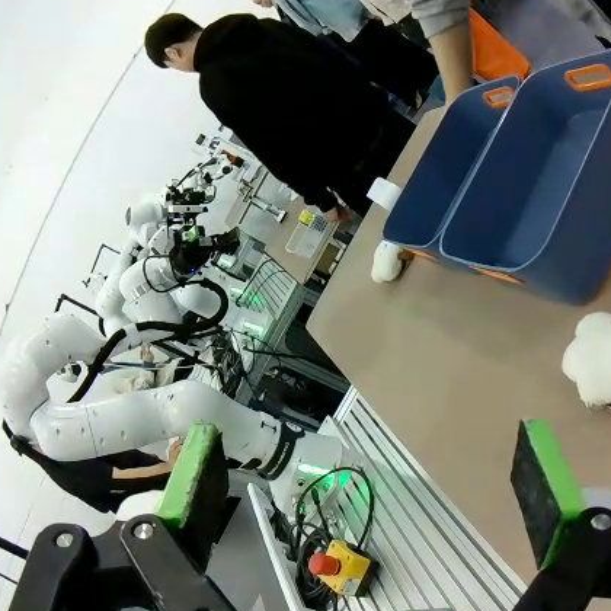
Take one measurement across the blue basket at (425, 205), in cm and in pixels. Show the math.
Actual span ≈ 28.3 cm
Edges: (410, 248), (482, 86)
Span in the image = sqrt((482 - 410)^2 + (248 - 86)^2) = 177 px
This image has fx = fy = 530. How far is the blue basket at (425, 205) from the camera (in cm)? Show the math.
Depth = focal length * actual span / span in the image = 530 * 28.3 / 177 = 84.7 cm
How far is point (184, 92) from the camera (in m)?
4.18
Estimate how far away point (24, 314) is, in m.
4.26
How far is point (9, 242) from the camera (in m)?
4.02
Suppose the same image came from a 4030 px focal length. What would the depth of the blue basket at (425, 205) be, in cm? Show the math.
Depth = focal length * actual span / span in the image = 4030 * 28.3 / 177 = 644.3 cm
